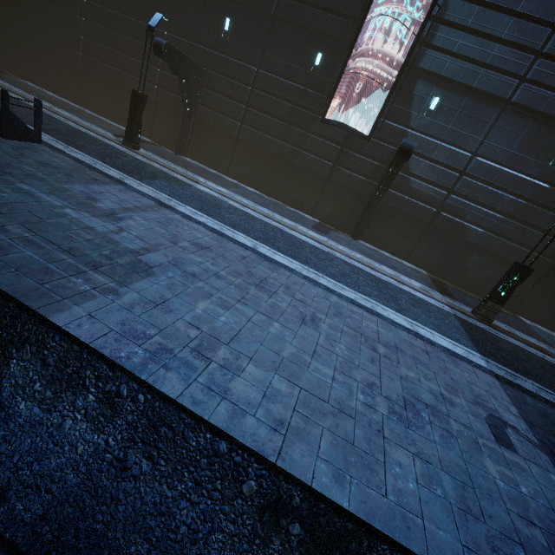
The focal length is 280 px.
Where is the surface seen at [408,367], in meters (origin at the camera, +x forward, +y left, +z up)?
(5.61, -2.64, -1.81)

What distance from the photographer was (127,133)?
13.2m

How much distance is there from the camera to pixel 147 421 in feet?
10.1

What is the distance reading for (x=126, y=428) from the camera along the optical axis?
10.0 ft

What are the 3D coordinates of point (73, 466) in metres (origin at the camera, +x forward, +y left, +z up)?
(2.86, 2.10, -1.95)

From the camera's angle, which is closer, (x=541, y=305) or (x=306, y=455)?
(x=306, y=455)

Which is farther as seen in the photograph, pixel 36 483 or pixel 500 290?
pixel 500 290

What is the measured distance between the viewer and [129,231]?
6.08 meters

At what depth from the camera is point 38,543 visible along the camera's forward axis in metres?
2.48

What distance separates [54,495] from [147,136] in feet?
67.3

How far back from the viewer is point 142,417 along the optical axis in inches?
121

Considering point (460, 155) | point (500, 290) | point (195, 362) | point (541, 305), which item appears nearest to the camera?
point (195, 362)

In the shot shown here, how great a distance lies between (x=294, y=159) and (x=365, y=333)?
1257 cm

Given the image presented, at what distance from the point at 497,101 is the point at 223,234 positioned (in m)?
14.1

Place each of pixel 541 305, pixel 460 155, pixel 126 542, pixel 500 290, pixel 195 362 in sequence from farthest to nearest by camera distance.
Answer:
1. pixel 541 305
2. pixel 460 155
3. pixel 500 290
4. pixel 195 362
5. pixel 126 542

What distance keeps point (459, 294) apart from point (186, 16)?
20973 millimetres

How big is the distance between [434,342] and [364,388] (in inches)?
153

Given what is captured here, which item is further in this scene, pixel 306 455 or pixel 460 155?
pixel 460 155

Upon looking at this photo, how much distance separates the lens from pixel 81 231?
5285 mm

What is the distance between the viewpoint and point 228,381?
3561 millimetres

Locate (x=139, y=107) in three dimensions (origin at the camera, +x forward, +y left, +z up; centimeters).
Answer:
(1272, 634, 781)

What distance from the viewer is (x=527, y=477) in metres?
4.15

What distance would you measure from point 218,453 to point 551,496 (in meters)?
4.87
